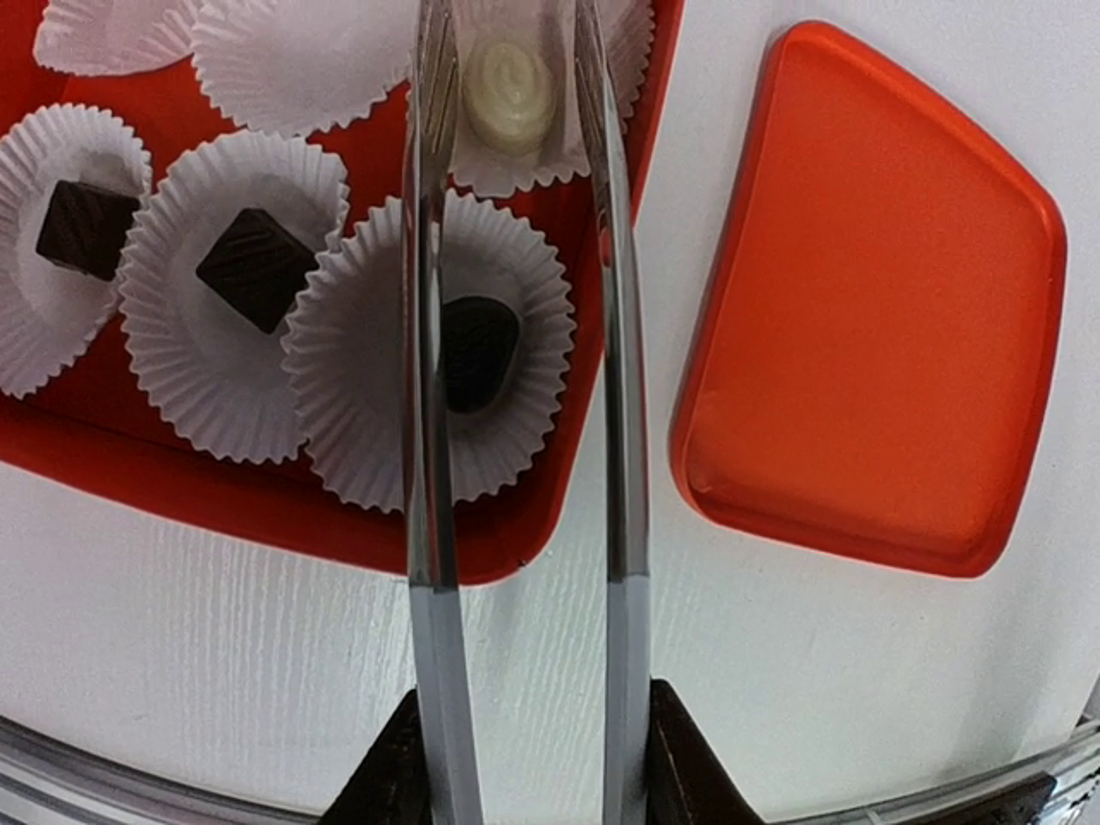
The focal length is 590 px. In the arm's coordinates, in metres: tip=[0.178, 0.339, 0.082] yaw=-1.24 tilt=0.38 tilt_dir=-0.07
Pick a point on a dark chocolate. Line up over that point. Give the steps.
Dark chocolate: pixel (478, 325)
Going straight down, the gripper lands at: (489, 552)
Offset right in the picture ≈ -0.003 m
Offset up in the picture ≈ 0.069 m
Picture right, in the arm's axes = (cos(yaw), sin(yaw)) = (cos(-1.24), sin(-1.24)) = (0.325, -0.946)
Picture up, in the arm's axes = (-sin(yaw), cos(yaw)) = (0.946, 0.325)
Move = offset right × picture right + offset up × picture up = -0.003 × (0.325, -0.946) + 0.069 × (0.946, 0.325) = (0.064, 0.025) m
Goal = tip + move = (0.178, 0.339) + (0.064, 0.025) = (0.242, 0.364) m
Distance to move = √(0.064² + 0.025²) = 0.069 m
Lined up before the move (within 0.02 m)? 0.069 ≥ 0.02, so no
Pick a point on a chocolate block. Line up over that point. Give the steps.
Chocolate block: pixel (258, 265)
Going straight down, the gripper lands at: (489, 552)
Offset right in the picture ≈ -0.062 m
Offset up in the picture ≈ 0.087 m
Picture right, in the arm's axes = (cos(yaw), sin(yaw)) = (cos(-1.24), sin(-1.24)) = (0.325, -0.946)
Picture up, in the arm's axes = (-sin(yaw), cos(yaw)) = (0.946, 0.325)
Move = offset right × picture right + offset up × picture up = -0.062 × (0.325, -0.946) + 0.087 × (0.946, 0.325) = (0.062, 0.087) m
Goal = tip + move = (0.178, 0.339) + (0.062, 0.087) = (0.240, 0.426) m
Distance to move = √(0.062² + 0.087²) = 0.107 m
Lined up before the move (within 0.02 m)? 0.107 ≥ 0.02, so no
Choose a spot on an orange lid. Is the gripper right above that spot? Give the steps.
Orange lid: pixel (868, 385)
Going straight down, the gripper lands at: (489, 552)
Offset right in the picture ≈ 0.140 m
Offset up in the picture ≈ 0.049 m
Picture right, in the arm's axes = (cos(yaw), sin(yaw)) = (cos(-1.24), sin(-1.24)) = (0.325, -0.946)
Picture up, in the arm's axes = (-sin(yaw), cos(yaw)) = (0.946, 0.325)
Move = offset right × picture right + offset up × picture up = 0.140 × (0.325, -0.946) + 0.049 × (0.946, 0.325) = (0.092, -0.117) m
Goal = tip + move = (0.178, 0.339) + (0.092, -0.117) = (0.270, 0.222) m
Distance to move = √(0.092² + (-0.117)²) = 0.149 m
Lined up (within 0.02 m)? 0.149 ≥ 0.02, so no
